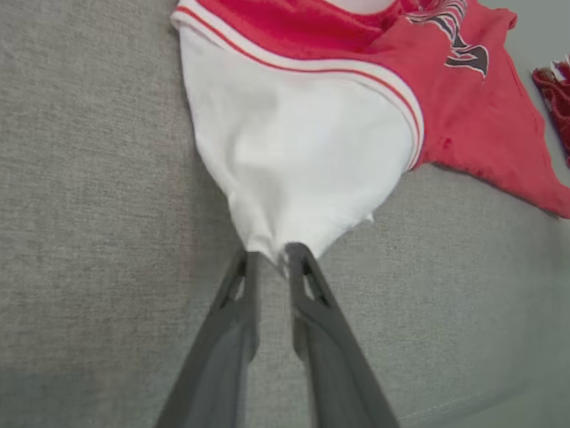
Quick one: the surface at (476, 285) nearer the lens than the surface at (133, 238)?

No

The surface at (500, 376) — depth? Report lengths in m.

0.241 metres

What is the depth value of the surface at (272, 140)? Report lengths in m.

0.128 metres

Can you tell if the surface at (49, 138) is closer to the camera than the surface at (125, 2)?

Yes

